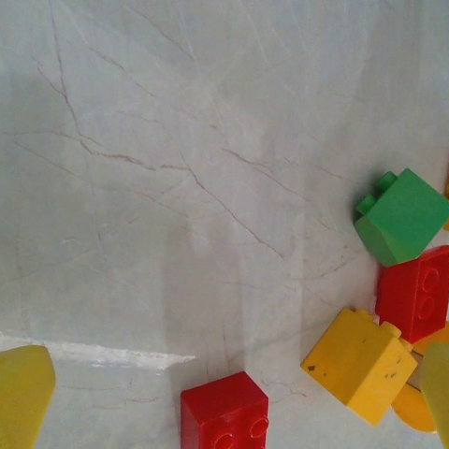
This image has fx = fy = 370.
To be horizontally centred in the photo, the green brick at (x=401, y=219) would need to move left.
Left/right direction to push the red lego at (x=224, y=411) to the green brick at (x=401, y=219): right.
